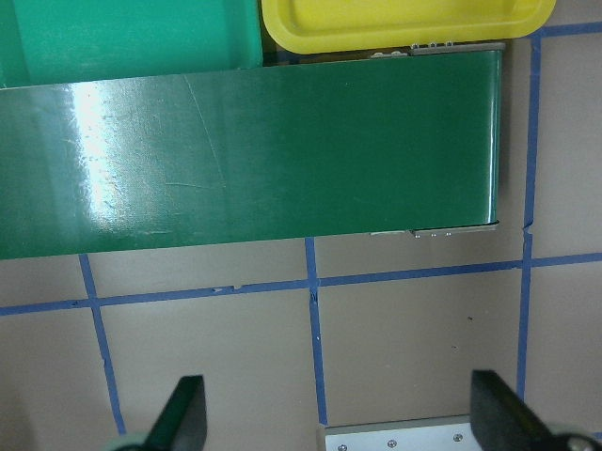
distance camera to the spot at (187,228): 39 cm
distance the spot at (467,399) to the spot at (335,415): 16 cm
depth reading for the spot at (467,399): 53 cm
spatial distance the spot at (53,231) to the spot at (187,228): 12 cm
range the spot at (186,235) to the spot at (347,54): 23 cm
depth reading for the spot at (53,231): 39 cm
